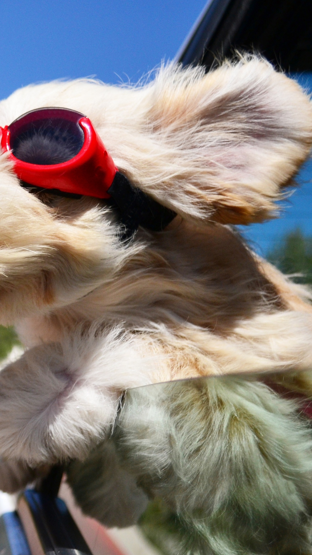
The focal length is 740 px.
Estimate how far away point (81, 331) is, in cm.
51.8
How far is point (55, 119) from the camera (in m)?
0.47
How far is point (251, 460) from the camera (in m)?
0.37
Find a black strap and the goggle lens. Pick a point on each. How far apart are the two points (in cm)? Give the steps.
Black strap: pixel (137, 207), depth ~ 50.3 cm
Goggle lens: pixel (46, 136), depth ~ 46.9 cm
Gap in the image plane ~ 7.1 cm
Depth gap = 50.3 - 46.9 = 3.4 cm
Total distance = sqrt(gap in the image plane**2 + depth gap**2) = sqrt(7.1**2 + 3.4**2) = 7.9 cm
